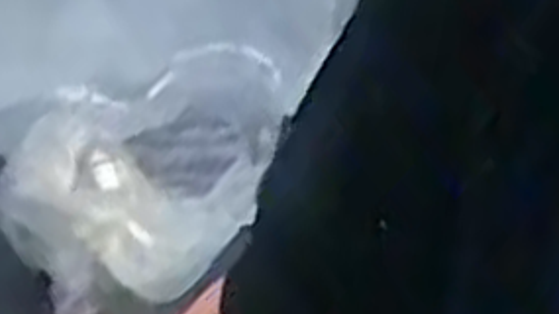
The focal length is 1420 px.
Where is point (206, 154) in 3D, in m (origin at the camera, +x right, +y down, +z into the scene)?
(-0.051, -0.002, 1.003)

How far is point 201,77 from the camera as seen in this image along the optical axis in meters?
1.001

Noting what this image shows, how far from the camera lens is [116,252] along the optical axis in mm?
853

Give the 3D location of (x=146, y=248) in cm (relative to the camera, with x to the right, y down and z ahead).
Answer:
(-8.3, 5.7, 87.8)

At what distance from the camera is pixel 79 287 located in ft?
3.000

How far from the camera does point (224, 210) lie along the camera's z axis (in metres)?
0.942

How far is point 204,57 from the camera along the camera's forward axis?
100.9cm

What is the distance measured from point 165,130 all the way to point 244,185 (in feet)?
0.219

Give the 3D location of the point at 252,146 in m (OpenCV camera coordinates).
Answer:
(-0.020, -0.008, 1.013)

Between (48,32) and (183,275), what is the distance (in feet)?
2.206

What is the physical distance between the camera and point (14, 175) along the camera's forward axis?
0.928 meters

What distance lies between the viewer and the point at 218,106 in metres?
1.009

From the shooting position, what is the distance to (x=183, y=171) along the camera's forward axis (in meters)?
0.987

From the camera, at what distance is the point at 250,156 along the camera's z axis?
1.007 m
